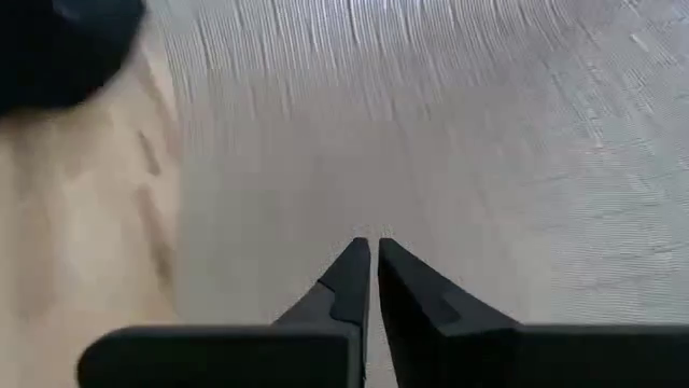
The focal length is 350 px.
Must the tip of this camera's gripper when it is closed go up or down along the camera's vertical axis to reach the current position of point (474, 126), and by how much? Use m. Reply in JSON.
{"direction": "up", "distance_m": 0.059}

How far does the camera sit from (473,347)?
0.047 metres

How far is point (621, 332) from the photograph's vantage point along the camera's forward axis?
35 mm

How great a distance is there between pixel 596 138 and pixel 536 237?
0.225ft

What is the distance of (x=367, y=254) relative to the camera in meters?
0.091

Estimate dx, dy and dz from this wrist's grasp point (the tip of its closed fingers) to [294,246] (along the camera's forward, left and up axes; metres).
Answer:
(0.084, 0.038, -0.010)

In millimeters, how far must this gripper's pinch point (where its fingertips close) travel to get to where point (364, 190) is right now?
94

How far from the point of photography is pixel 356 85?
242mm

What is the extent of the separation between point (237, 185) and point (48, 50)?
0.209 metres

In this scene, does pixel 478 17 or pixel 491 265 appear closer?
pixel 491 265

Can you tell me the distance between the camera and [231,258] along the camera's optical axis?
197mm

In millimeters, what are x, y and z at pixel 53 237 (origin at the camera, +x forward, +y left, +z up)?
(233, 197, -29)

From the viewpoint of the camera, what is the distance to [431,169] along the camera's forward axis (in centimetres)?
19.9

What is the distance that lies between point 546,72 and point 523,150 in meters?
0.062

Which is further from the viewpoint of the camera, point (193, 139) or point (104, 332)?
point (193, 139)

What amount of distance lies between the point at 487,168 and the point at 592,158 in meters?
0.053

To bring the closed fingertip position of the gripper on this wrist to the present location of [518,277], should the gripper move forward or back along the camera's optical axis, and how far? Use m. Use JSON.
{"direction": "forward", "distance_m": 0.055}

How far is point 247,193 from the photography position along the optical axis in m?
0.217

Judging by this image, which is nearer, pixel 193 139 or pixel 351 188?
pixel 351 188

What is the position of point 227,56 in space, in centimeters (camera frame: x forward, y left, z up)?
(28.6, 9.6, 11.4)

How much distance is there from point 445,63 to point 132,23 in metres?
0.288

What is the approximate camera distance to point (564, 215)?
0.173 meters

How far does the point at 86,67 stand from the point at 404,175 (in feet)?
0.929

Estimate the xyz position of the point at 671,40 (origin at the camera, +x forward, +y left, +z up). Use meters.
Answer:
(0.210, -0.198, 0.093)

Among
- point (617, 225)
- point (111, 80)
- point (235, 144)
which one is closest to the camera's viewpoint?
point (617, 225)

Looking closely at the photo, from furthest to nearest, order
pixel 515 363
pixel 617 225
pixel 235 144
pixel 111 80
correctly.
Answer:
pixel 111 80 → pixel 235 144 → pixel 617 225 → pixel 515 363

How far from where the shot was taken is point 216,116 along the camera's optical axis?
254mm
